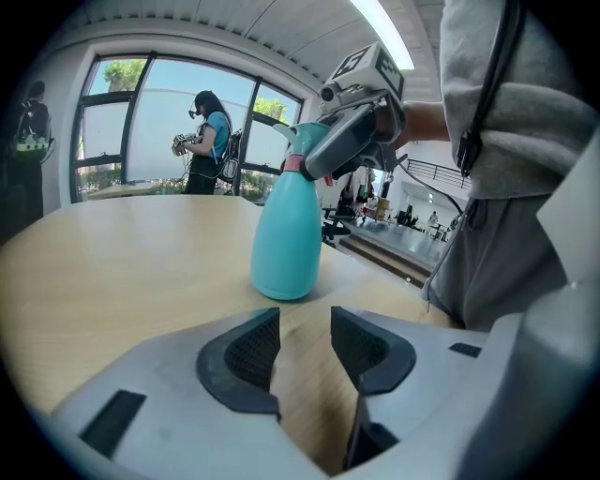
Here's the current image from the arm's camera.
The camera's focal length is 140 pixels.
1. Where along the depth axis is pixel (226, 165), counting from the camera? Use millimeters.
~1011 mm
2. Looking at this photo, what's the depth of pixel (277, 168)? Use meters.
~2.401 m
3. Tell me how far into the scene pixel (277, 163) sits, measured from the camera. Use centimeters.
~234.6 cm
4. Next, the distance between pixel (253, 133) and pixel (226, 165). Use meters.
~1.369 m
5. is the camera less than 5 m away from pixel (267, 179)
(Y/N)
Y
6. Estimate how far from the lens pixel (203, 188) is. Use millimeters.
~1012 mm
